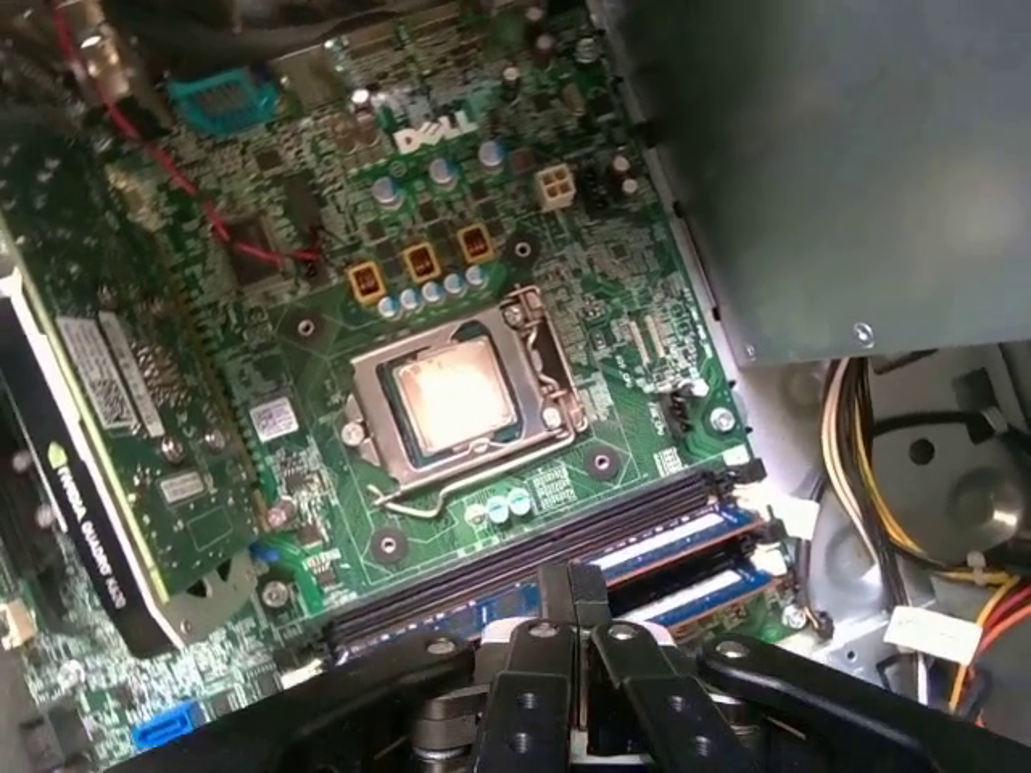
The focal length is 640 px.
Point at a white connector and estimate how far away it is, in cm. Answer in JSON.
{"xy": [553, 184], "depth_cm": 20.0}
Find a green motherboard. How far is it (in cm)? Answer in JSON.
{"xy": [456, 272], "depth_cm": 20.8}
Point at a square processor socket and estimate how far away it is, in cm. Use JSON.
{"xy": [456, 398], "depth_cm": 20.4}
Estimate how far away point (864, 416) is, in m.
0.214
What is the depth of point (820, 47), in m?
0.131
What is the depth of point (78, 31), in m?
0.169
